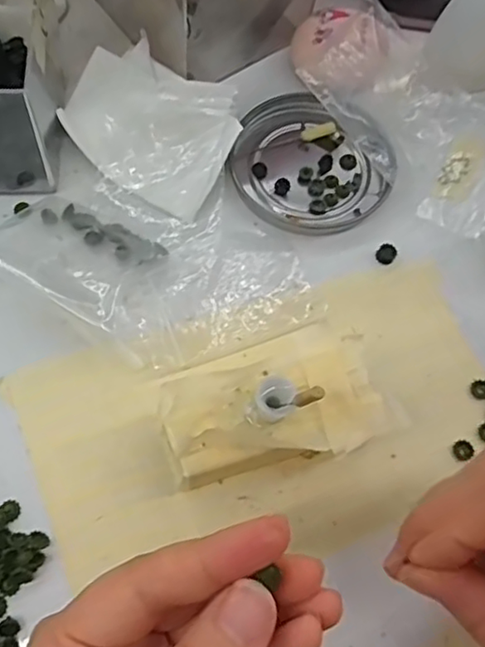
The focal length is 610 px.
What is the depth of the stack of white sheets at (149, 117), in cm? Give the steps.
Endpoints: (78, 81), (223, 165)
True span ≈ 8.3 cm
Span in pixels = √((223 − 78)² + (165 − 81)²) = 168 px
Distance from the camera = focal length × true span ÷ span in pixels = 610 × 8.3 ÷ 168 = 30.1 cm
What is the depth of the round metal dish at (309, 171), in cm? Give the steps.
Endpoints: (250, 109), (355, 225)
True span ≈ 7.8 cm
Span in pixels = √((355 − 250)² + (225 − 109)²) = 156 px
Distance from the camera = focal length × true span ÷ span in pixels = 610 × 7.8 ÷ 156 = 30.5 cm
